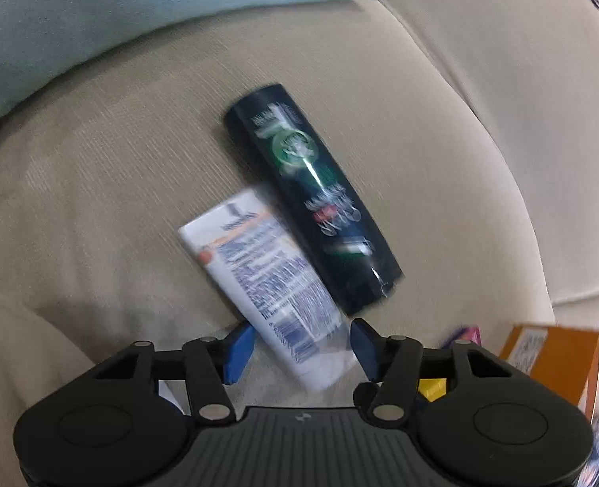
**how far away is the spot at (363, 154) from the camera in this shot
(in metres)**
That's 0.178 m.

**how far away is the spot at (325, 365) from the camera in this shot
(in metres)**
That's 0.150 m.

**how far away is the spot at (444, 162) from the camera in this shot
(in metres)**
That's 0.221 m.

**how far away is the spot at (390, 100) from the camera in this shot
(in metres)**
That's 0.198 m.

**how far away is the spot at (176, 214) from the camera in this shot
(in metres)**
That's 0.126 m.

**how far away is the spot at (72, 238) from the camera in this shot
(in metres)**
That's 0.101 m.

